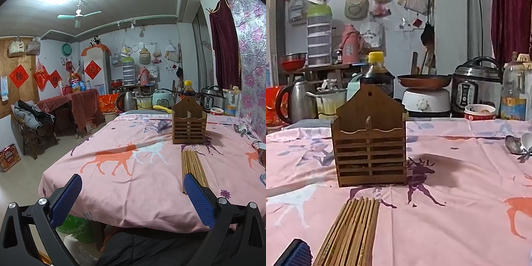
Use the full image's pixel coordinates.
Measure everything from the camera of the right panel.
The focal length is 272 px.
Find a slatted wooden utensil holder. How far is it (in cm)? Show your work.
Location: (370, 146)
Edge pixels: (331, 135), (406, 135)
Apparent size = 406 - 331 = 75 px
True size ≈ 14.6 cm
Depth = focal length * true size / apparent size = 272 * 14.6 / 75 = 52.9 cm
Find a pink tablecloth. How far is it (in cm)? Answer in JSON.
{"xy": [444, 256], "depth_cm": 34.9}
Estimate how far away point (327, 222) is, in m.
0.424
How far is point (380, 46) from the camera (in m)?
2.555
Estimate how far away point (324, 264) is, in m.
0.325
